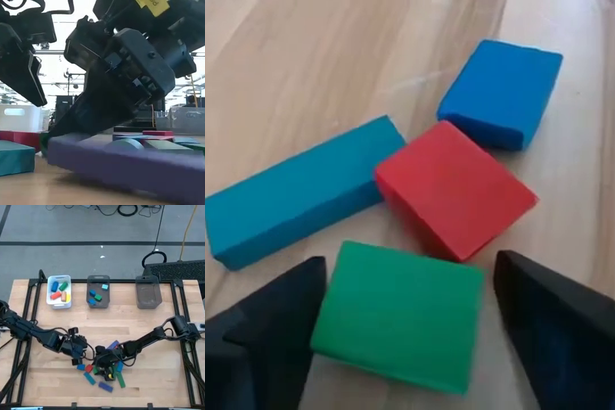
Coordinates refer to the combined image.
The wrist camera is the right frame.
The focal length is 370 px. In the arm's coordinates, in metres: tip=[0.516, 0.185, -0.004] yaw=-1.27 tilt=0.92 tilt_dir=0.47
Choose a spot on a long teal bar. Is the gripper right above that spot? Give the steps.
Long teal bar: at (302, 190)
Spot straight below the gripper: (414, 269)
Gap right in the picture ≈ -0.030 m
Gap up in the picture ≈ 0.020 m
Picture right, in the arm's axes = (cos(yaw), sin(yaw)) = (cos(-1.27), sin(-1.27)) = (0.296, -0.955)
Picture up, in the arm's axes = (-sin(yaw), cos(yaw)) = (0.955, 0.296)
Move = gap right · picture right + gap up · picture up = -0.030 · (0.296, -0.955) + 0.020 · (0.955, 0.296) = (0.010, 0.035) m
New position = tip + move = (0.516, 0.185) + (0.010, 0.035) = (0.526, 0.220) m
Distance to move = √(0.010² + 0.035²) = 0.036 m
Lined up (within 0.02 m)? 0.036 ≥ 0.02, so no
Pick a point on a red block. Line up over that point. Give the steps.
Red block: at (456, 187)
Spot straight below the gripper: (414, 269)
Gap right in the picture ≈ 0.014 m
Gap up in the picture ≈ 0.012 m
Picture right, in the arm's axes = (cos(yaw), sin(yaw)) = (cos(-1.27), sin(-1.27)) = (0.296, -0.955)
Picture up, in the arm's axes = (-sin(yaw), cos(yaw)) = (0.955, 0.296)
Move = gap right · picture right + gap up · picture up = 0.014 · (0.296, -0.955) + 0.012 · (0.955, 0.296) = (0.016, -0.010) m
New position = tip + move = (0.516, 0.185) + (0.016, -0.010) = (0.532, 0.175) m
Distance to move = √(0.016² + (-0.010)²) = 0.019 m
Lined up to begin with (within 0.02 m)? 0.019 < 0.02, so yes
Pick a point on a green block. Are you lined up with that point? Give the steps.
Green block: at (400, 313)
Spot straight below the gripper: (414, 269)
Gap right in the picture ≈ 0.000 m
Gap up in the picture ≈ -0.019 m
Picture right, in the arm's axes = (cos(yaw), sin(yaw)) = (cos(-1.27), sin(-1.27)) = (0.296, -0.955)
Picture up, in the arm's axes = (-sin(yaw), cos(yaw)) = (0.955, 0.296)
Move = gap right · picture right + gap up · picture up = 0.000 · (0.296, -0.955) + (-0.019) · (0.955, 0.296) = (-0.018, -0.006) m
New position = tip + move = (0.516, 0.185) + (-0.018, -0.006) = (0.498, 0.179) m
Distance to move = √((-0.018)² + (-0.006)²) = 0.019 m
Lined up (within 0.02 m)? 0.019 < 0.02, so yes
